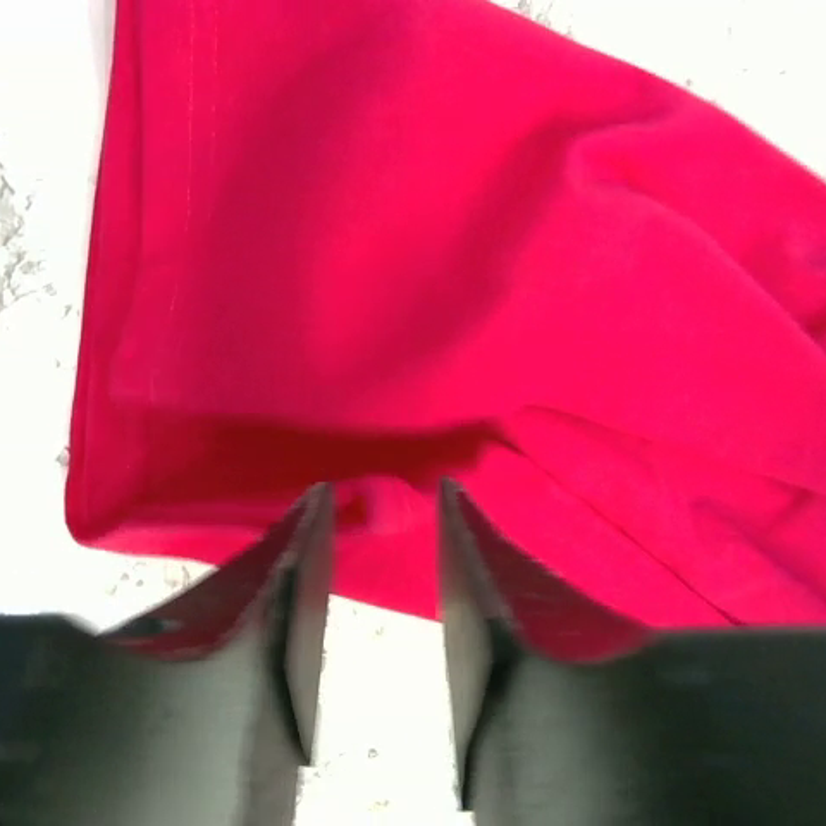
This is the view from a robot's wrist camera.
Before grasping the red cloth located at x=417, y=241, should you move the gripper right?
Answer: yep
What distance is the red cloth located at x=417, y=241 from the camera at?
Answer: 23.9 cm
